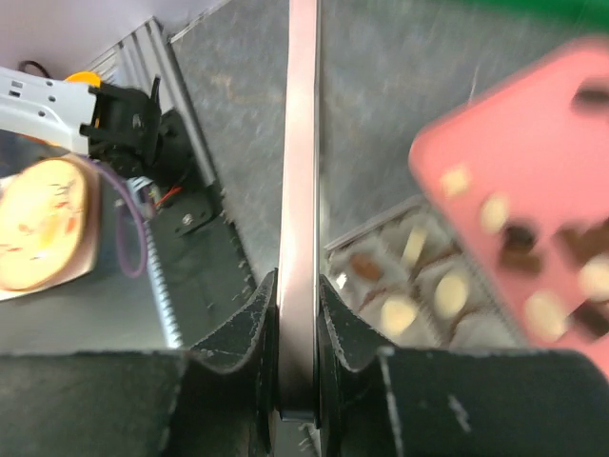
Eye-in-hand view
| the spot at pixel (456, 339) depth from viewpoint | 33 cm. |
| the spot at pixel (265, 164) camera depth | 48 cm. |
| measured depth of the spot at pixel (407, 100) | 44 cm. |
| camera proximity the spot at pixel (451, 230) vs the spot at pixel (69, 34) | The spot at pixel (451, 230). |
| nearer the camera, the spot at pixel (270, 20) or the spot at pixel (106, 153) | The spot at pixel (106, 153). |
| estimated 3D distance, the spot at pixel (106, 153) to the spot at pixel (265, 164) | 19 cm. |
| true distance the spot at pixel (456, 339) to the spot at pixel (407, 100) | 27 cm. |
